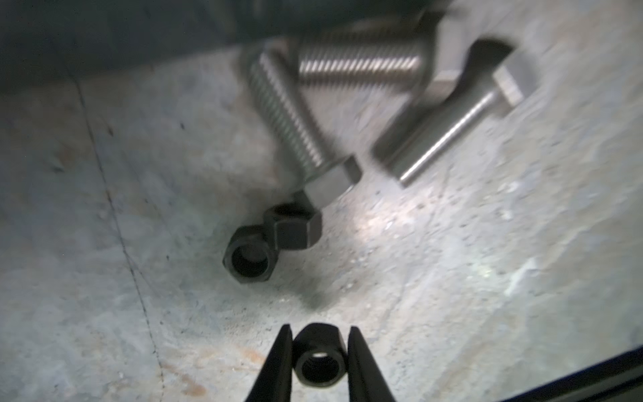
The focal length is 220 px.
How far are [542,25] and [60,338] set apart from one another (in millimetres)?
245

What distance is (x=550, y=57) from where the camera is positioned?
8.8 centimetres

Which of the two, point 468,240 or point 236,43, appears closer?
point 236,43

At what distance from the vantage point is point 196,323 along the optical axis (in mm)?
112

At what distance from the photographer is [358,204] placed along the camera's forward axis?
10.0cm

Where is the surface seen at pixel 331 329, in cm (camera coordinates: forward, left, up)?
(9.1, -0.6, -4.7)

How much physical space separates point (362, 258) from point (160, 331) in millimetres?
106

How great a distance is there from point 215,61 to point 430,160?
0.084 m

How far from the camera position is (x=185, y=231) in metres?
0.099

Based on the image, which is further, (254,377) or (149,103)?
(254,377)

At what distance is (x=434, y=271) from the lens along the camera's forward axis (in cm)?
11.2

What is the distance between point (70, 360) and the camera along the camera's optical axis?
114 millimetres

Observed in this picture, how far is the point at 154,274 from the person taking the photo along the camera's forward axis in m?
0.103

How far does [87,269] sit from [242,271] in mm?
72

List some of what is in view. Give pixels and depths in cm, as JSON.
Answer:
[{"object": "black hex nut", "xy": [319, 364], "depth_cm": 8.9}]

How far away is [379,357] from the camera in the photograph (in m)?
0.127

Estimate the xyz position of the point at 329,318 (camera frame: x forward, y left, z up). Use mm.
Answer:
(116, -7, -54)

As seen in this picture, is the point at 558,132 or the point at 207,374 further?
the point at 207,374
